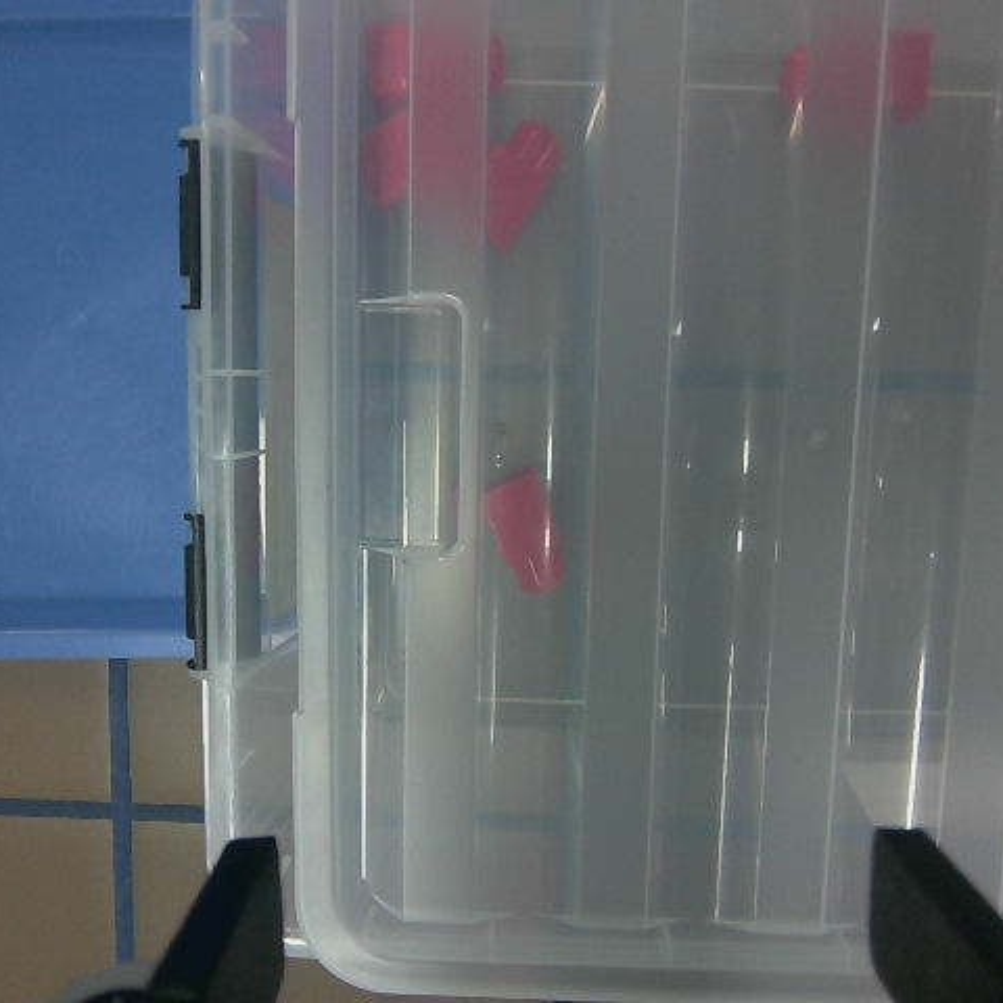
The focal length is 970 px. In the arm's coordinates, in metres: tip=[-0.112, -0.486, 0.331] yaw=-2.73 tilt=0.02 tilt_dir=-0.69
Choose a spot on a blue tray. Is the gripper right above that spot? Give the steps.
Blue tray: pixel (3, 335)
Going straight down, the gripper lands at: (529, 555)
Gap right in the picture ≈ -0.255 m
Gap up in the picture ≈ 0.116 m
Picture right, in the arm's axes = (cos(yaw), sin(yaw)) = (cos(-2.73), sin(-2.73)) = (-0.916, -0.400)
Picture up, in the arm's axes = (-sin(yaw), cos(yaw)) = (0.400, -0.916)
Move = gap right × picture right + gap up × picture up = -0.255 × (-0.916, -0.400) + 0.116 × (0.400, -0.916) = (0.280, -0.004) m
Goal = tip + move = (-0.112, -0.486) + (0.280, -0.004) = (0.168, -0.490) m
Distance to move = √(0.280² + (-0.004)²) = 0.280 m
Lined up (within 0.02 m)? 0.280 ≥ 0.02, so no
